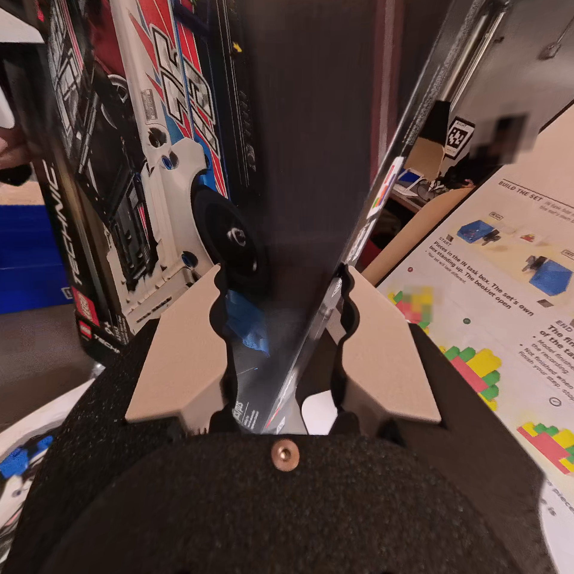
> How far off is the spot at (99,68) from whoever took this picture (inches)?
5.1 inches
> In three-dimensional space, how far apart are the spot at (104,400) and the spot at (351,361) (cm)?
6.9 centimeters
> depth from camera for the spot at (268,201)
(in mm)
126 millimeters
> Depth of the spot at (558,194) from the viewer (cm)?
22.7 centimeters
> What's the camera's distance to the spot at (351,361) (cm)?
7.5 centimeters
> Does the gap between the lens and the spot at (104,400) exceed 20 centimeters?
no
